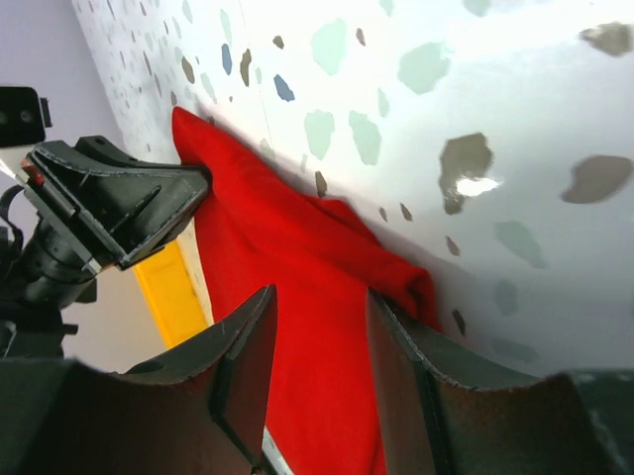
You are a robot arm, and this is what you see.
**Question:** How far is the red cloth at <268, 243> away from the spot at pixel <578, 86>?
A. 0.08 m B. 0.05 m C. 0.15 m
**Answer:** C.

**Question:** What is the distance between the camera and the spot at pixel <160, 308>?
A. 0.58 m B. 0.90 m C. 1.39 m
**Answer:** A.

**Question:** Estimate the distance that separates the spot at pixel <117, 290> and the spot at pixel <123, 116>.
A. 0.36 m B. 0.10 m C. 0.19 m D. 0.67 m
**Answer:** A.

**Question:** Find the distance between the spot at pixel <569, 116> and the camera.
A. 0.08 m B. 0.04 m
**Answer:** A.

